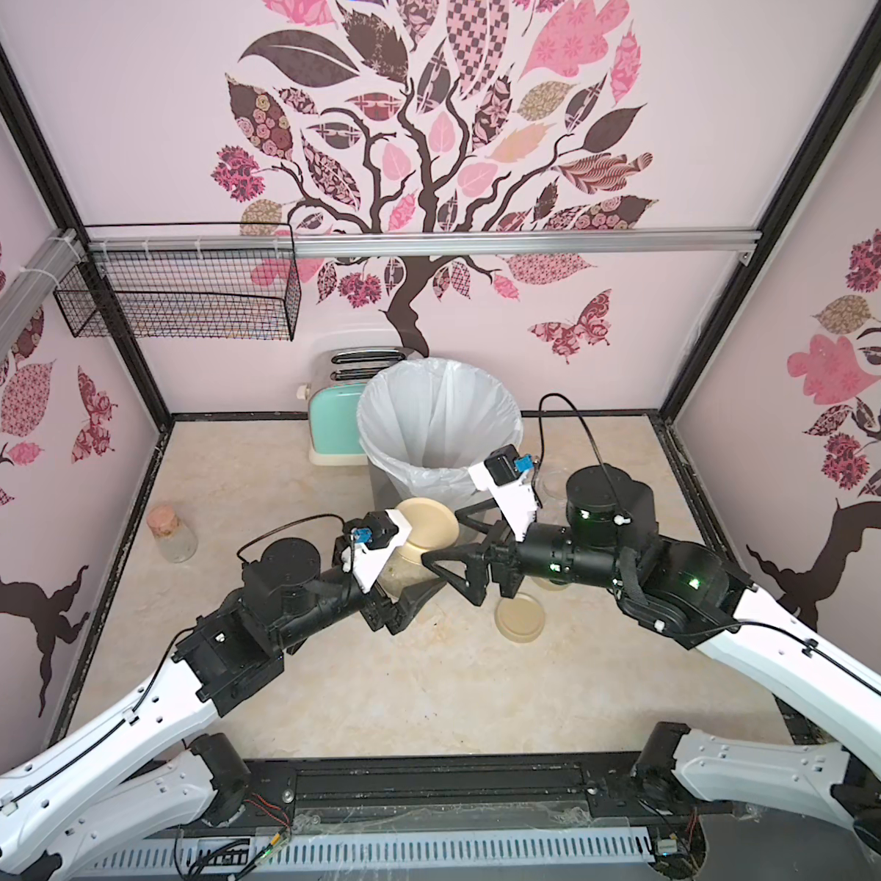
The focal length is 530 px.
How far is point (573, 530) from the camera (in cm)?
50.0
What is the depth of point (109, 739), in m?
0.445
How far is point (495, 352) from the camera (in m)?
1.177
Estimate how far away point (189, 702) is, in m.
0.472
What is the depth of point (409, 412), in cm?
97.3
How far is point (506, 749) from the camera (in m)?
0.799
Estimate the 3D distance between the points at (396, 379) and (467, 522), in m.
0.363
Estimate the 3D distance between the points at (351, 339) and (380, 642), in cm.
61.1
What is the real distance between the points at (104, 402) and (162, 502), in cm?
22.3
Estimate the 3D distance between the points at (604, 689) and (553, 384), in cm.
63.1
